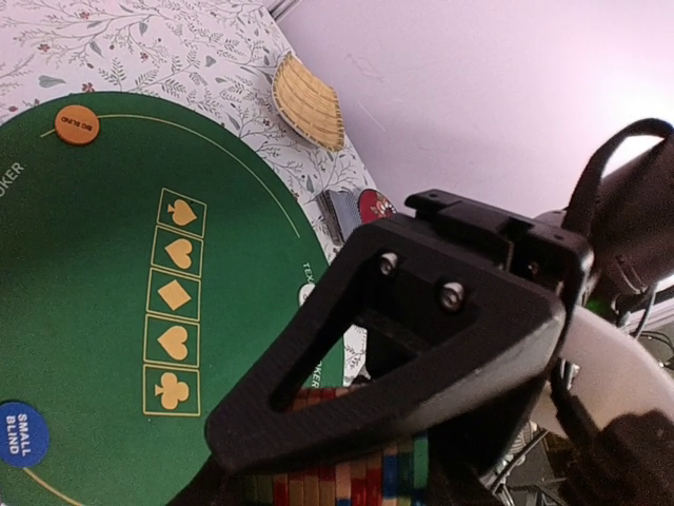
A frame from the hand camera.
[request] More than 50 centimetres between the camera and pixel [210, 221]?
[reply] no
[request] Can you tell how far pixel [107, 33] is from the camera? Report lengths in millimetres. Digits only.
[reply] 337
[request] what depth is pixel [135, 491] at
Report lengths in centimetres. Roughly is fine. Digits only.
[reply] 21
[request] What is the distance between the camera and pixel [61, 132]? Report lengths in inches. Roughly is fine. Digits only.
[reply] 10
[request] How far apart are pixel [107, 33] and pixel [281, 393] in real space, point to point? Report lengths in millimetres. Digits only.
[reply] 491
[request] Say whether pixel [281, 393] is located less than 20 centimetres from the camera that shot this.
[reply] yes
